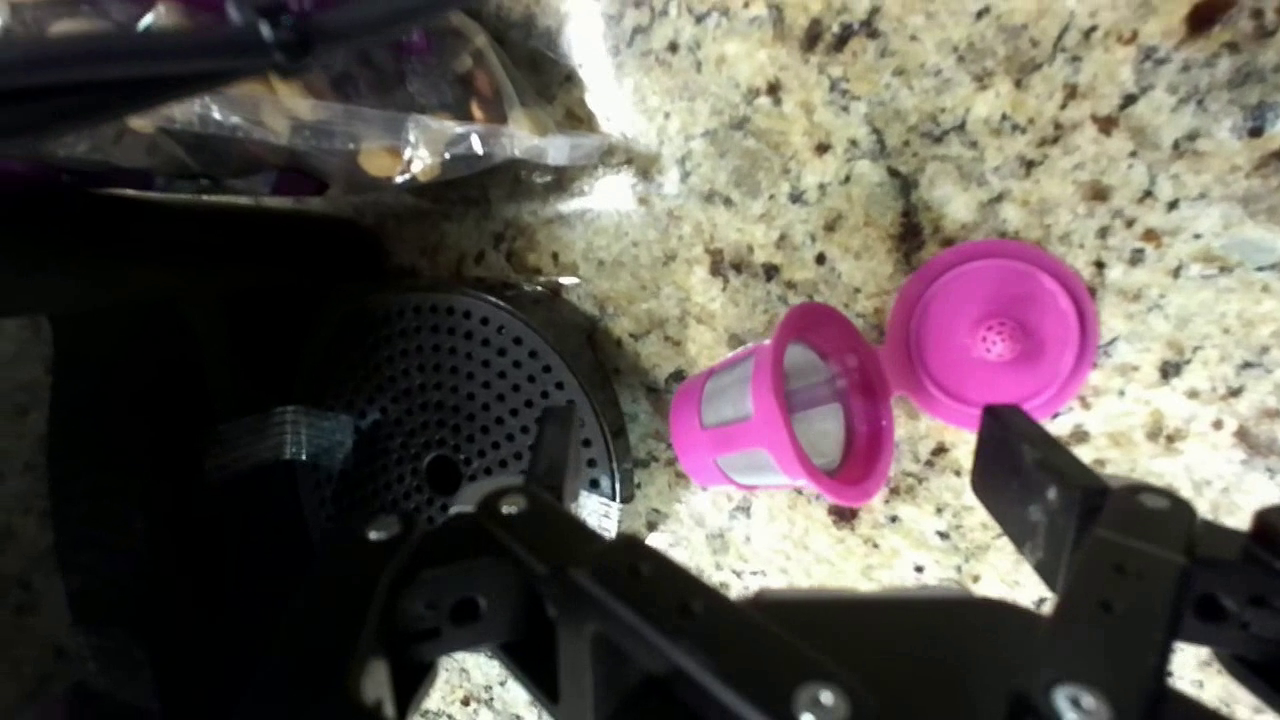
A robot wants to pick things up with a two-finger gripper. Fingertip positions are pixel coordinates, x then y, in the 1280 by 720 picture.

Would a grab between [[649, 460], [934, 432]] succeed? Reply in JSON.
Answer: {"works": true}

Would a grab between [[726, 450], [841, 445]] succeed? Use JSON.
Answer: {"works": false, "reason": "too_narrow"}

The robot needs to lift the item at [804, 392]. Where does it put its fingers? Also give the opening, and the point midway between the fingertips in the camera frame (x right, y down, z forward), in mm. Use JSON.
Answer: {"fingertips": [[691, 318], [912, 513]], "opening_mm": 74, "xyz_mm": [39, 13, 186]}

